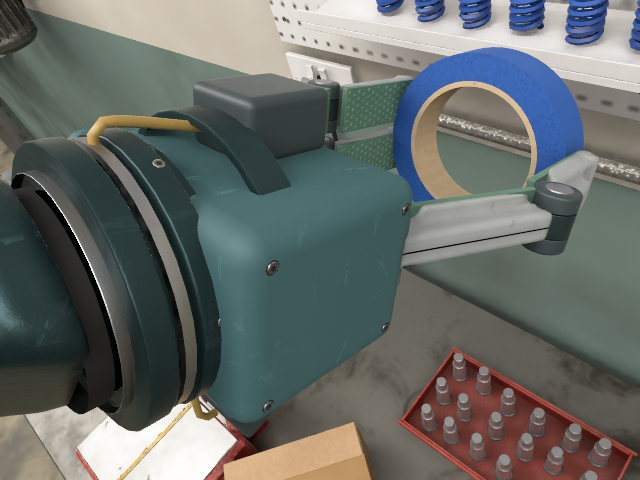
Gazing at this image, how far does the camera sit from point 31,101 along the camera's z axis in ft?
9.113

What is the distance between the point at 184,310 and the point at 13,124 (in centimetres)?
185.4

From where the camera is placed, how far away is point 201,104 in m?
0.164

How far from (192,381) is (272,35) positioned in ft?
2.618

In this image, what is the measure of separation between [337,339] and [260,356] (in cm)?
3.4

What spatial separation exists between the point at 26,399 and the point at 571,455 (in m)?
0.834

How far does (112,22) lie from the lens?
1.252 m

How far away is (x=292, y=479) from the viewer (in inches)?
29.16

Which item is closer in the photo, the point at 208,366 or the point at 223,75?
the point at 208,366

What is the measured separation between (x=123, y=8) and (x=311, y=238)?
124.0 centimetres

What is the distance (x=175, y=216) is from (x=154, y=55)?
1.237 metres

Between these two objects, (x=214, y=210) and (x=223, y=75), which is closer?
(x=214, y=210)

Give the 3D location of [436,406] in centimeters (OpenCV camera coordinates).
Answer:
(20.2, 28.9, 86.3)

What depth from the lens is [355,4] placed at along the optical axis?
564 millimetres

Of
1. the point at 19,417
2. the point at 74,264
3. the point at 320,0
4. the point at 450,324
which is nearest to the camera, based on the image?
the point at 74,264

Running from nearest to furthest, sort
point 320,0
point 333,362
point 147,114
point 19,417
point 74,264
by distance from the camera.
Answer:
point 74,264
point 333,362
point 320,0
point 147,114
point 19,417

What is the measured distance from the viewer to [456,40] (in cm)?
44.5

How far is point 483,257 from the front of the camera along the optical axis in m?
0.869

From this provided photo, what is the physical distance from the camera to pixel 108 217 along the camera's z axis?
11.6 centimetres

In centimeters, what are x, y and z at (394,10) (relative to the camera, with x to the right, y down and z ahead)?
(7.8, -24.0, 52.0)

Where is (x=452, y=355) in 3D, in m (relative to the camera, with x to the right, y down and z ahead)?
(0.238, 0.208, 0.895)

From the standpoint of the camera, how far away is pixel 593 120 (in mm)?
547

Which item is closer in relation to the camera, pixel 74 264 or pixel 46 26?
pixel 74 264
